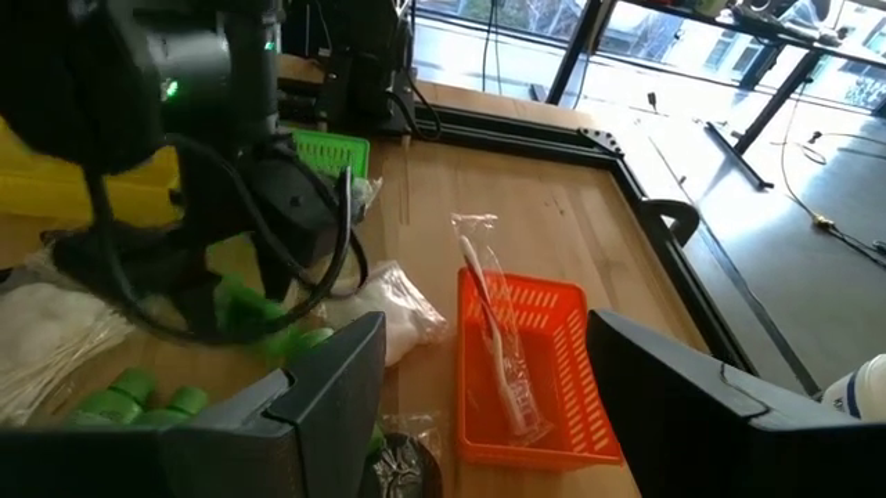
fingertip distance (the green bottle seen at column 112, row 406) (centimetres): 27.7
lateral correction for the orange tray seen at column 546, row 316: right
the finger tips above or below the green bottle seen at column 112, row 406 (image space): above
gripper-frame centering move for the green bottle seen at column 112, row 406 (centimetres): left 21.5, down 12.7
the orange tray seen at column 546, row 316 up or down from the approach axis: down
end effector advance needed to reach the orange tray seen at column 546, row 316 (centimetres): 26.2
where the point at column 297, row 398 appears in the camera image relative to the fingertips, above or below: below
